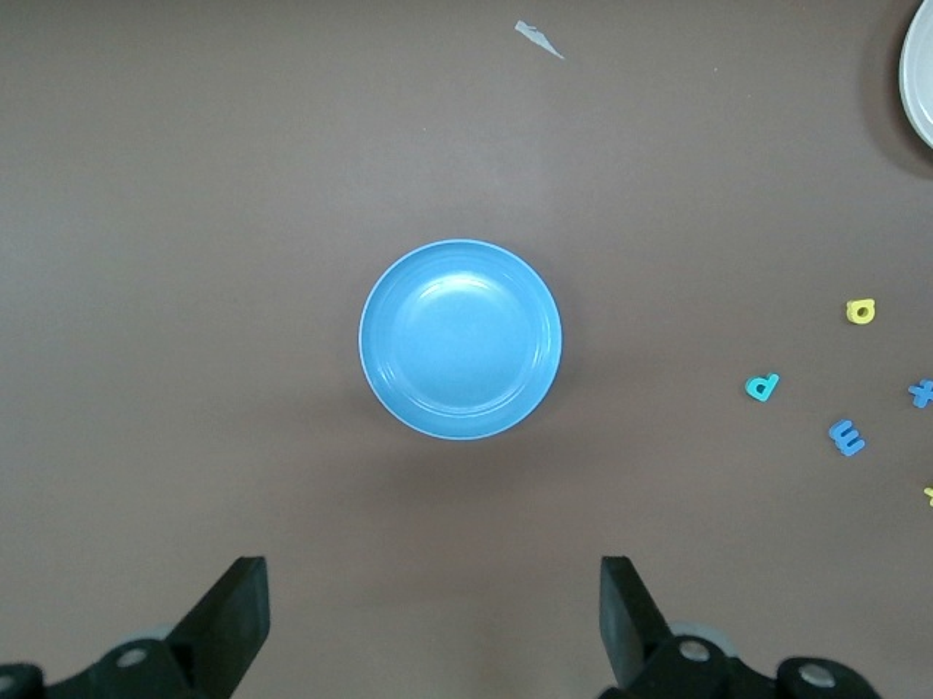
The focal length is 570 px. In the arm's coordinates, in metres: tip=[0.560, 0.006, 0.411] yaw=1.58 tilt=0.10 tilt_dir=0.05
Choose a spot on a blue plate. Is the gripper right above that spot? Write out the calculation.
Blue plate: at (461, 321)
Going straight down, the gripper lands at: (459, 342)
Gap right in the image ≈ 0.002 m
Gap up in the image ≈ 0.021 m
Image right, in the arm's axes = (cos(yaw), sin(yaw)) = (cos(1.58), sin(1.58)) = (-0.009, 1.000)
Image up, in the arm's axes = (-sin(yaw), cos(yaw)) = (-1.000, -0.009)
Move = gap right × image right + gap up × image up = 0.002 × (-0.009, 1.000) + 0.021 × (-1.000, -0.009) = (-0.021, 0.002) m
New position = tip + move = (0.560, 0.006) + (-0.021, 0.002) = (0.539, 0.008) m
Length of the move = √((-0.021)² + 0.002²) = 0.021 m
Lined up (within 0.02 m)? 0.021 ≥ 0.02, so no
